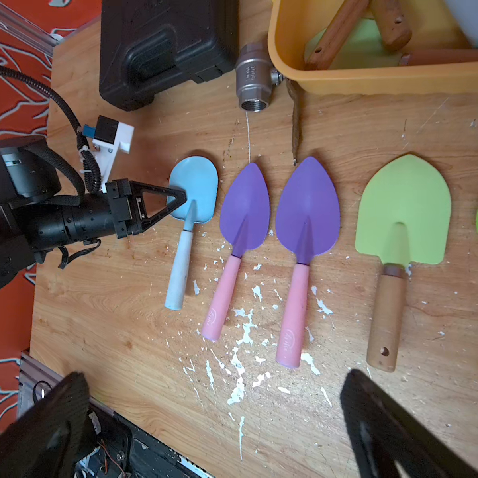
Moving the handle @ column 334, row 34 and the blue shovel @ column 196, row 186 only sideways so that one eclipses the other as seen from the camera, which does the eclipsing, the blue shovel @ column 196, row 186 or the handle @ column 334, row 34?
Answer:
the handle
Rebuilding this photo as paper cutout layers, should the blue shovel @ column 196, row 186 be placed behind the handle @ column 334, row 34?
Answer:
yes
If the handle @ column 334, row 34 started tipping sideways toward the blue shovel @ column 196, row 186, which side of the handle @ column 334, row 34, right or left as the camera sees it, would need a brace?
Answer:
left
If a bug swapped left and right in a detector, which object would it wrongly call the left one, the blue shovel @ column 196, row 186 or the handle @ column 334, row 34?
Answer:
the handle
